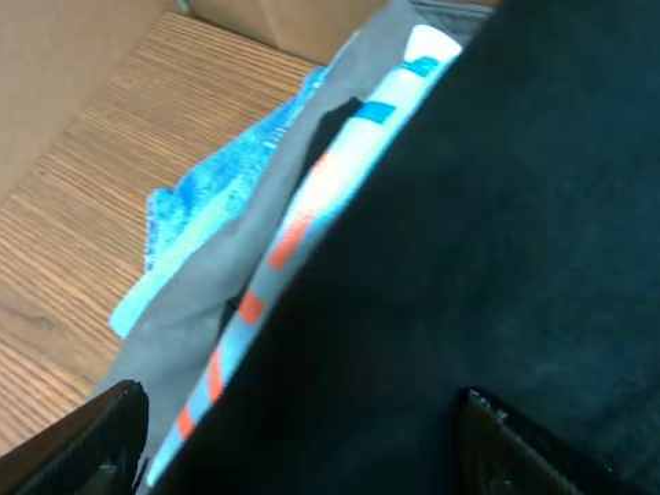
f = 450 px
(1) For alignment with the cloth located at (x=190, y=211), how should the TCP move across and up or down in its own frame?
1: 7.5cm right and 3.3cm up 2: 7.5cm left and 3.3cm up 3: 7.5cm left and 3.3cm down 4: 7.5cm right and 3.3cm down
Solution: 3: 7.5cm left and 3.3cm down
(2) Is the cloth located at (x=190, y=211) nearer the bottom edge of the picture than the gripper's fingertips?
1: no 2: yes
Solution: 1: no
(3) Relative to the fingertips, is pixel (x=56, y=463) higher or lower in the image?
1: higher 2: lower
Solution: 2: lower
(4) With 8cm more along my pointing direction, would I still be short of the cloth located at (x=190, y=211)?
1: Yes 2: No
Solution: 1: Yes
